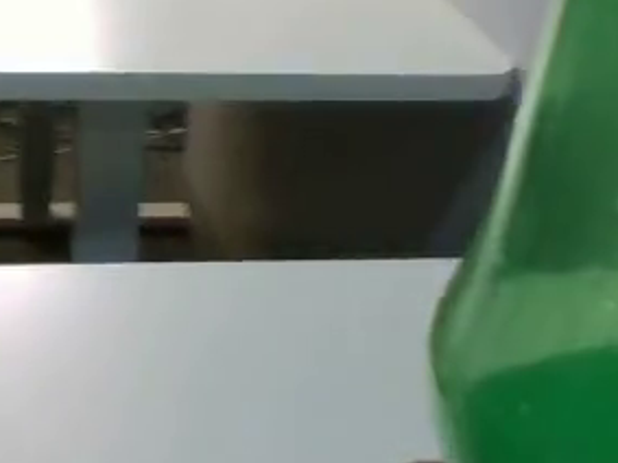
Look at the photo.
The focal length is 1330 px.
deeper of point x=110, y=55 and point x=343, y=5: point x=343, y=5
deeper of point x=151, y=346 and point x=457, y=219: point x=457, y=219
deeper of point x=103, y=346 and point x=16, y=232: point x=16, y=232
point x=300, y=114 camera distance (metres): 1.61
